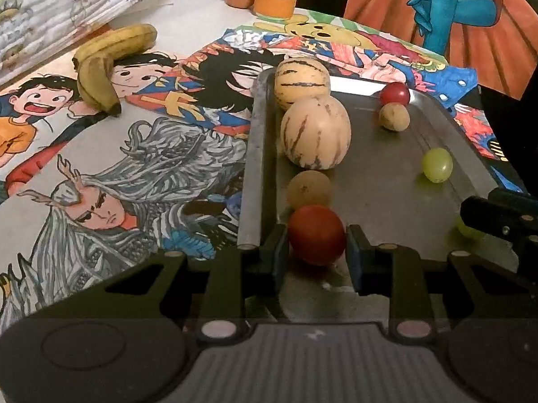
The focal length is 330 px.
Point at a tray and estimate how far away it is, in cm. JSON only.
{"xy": [381, 190], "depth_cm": 23.6}
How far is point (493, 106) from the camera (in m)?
0.917
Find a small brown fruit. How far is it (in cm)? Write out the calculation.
Location: (394, 117)
Edge pixels: (379, 117), (409, 117)
Size in the image = 409 - 379 = 30 px
Real size ≈ 2.9 cm
Distance = focal length × real size / size in the image = 330 × 2.9 / 30 = 31.9 cm
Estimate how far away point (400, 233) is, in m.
0.204
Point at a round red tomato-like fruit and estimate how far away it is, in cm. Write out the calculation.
Location: (317, 234)
Edge pixels: (317, 205), (317, 265)
Size in the image = 265 - 205 = 60 px
Real size ≈ 2.9 cm
Distance = focal length × real size / size in the image = 330 × 2.9 / 60 = 15.9 cm
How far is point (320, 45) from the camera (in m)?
0.450
